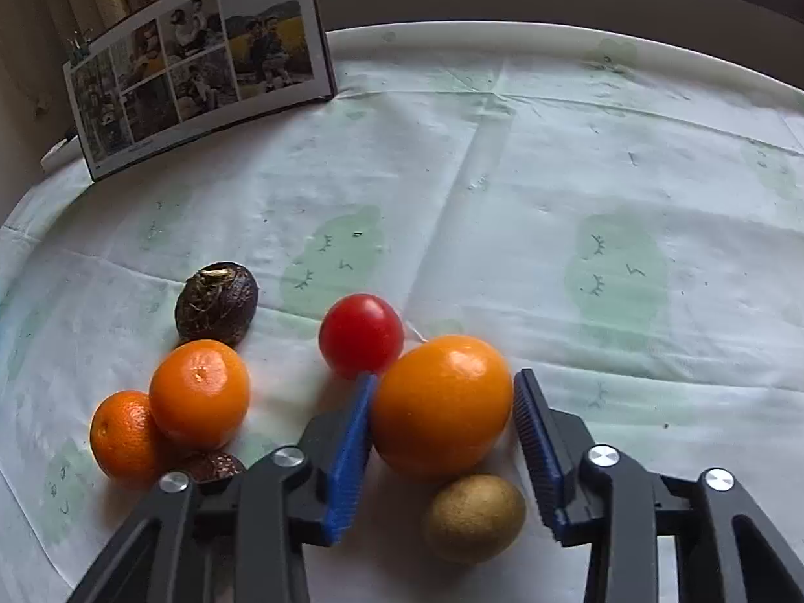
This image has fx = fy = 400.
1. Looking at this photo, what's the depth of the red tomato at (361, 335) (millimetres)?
123 mm, roughly.
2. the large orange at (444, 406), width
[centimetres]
3.7 cm, roughly.
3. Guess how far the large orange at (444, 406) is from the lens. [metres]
Estimated at 0.094 m.
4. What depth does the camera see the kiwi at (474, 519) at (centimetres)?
Depth: 8.5 cm.
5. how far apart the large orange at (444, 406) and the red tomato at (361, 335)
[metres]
Looks like 0.042 m.
